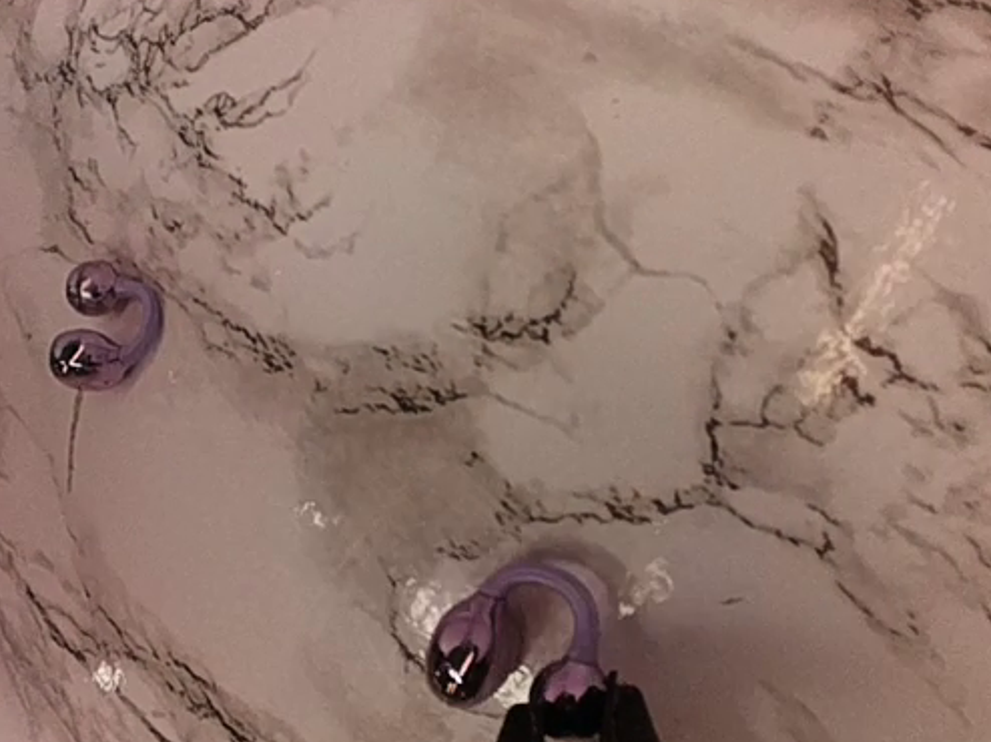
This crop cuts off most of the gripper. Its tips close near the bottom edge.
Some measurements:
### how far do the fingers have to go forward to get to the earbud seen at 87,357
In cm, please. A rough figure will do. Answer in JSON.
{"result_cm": 5}

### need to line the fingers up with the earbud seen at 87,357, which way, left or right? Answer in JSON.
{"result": "left"}

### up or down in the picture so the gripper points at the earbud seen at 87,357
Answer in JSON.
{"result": "up"}

